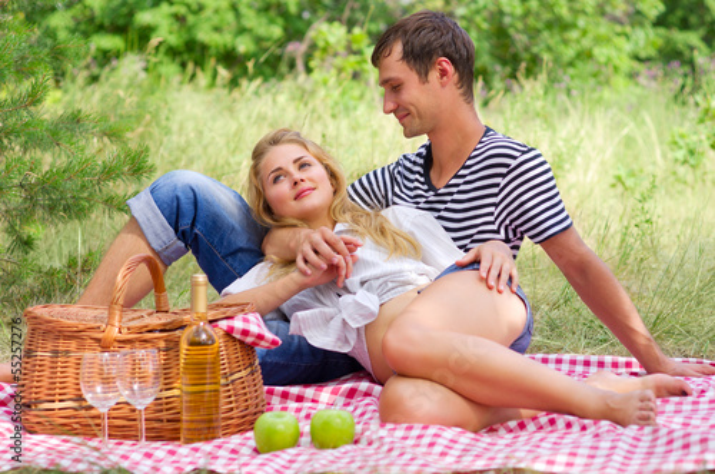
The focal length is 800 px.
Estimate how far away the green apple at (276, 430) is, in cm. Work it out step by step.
Endpoints: (253, 432), (300, 432)
Physical size ≈ 12.2 cm
Size in pixels = 300 − 253 = 47 px
Depth = focal length × physical size ÷ size in pixels = 800 × 12.2 ÷ 47 = 207.7 cm
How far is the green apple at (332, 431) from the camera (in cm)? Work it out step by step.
Endpoints: (310, 429), (355, 429)
Physical size ≈ 11.9 cm
Size in pixels = 355 − 310 = 45 px
Depth = focal length × physical size ÷ size in pixels = 800 × 11.9 ÷ 45 = 211.6 cm
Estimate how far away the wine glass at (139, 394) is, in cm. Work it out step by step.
Endpoints: (140, 349), (140, 443)
Physical size ≈ 24.1 cm
Size in pixels = 443 − 349 = 94 px
Depth = focal length × physical size ÷ size in pixels = 800 × 24.1 ÷ 94 = 205.1 cm
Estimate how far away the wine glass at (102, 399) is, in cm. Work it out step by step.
Endpoints: (99, 352), (104, 445)
Physical size ≈ 23.7 cm
Size in pixels = √((104 − 99)² + (445 − 352)²) = 93 px
Depth = focal length × physical size ÷ size in pixels = 800 × 23.7 ÷ 93 = 203.9 cm
